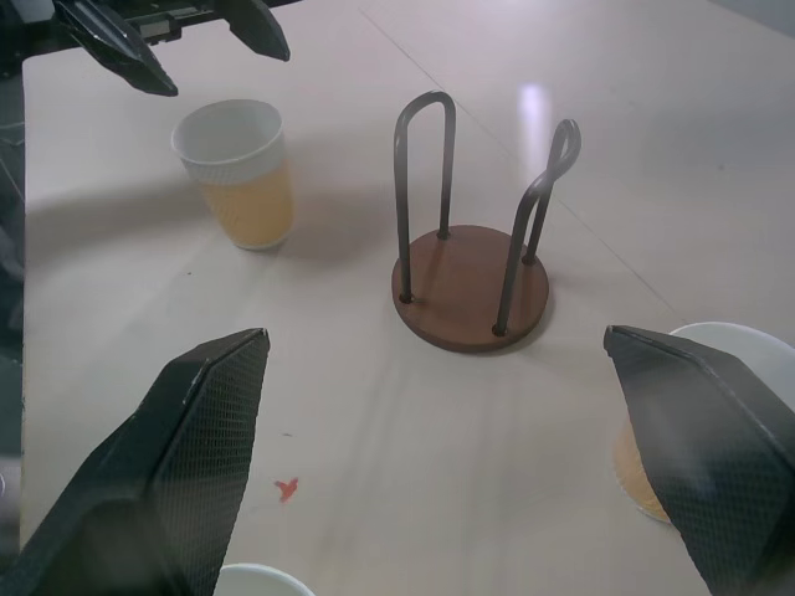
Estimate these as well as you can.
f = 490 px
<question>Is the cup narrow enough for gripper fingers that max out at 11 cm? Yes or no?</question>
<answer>Yes</answer>
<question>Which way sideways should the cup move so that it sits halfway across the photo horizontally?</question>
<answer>Right</answer>
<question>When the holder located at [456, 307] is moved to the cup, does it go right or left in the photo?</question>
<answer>Left</answer>
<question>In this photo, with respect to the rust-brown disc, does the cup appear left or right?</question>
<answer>Left</answer>
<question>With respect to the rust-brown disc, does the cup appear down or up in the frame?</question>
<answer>Up</answer>
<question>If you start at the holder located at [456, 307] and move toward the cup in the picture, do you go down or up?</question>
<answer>Up</answer>
